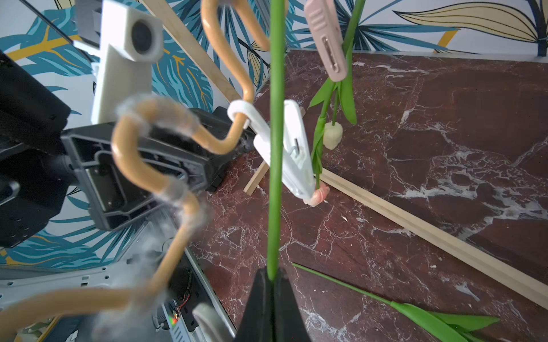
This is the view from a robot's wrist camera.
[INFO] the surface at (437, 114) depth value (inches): 15.2
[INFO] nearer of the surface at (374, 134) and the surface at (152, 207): surface at (152, 207)
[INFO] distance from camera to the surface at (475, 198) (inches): 12.0
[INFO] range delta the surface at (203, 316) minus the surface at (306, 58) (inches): -9.3
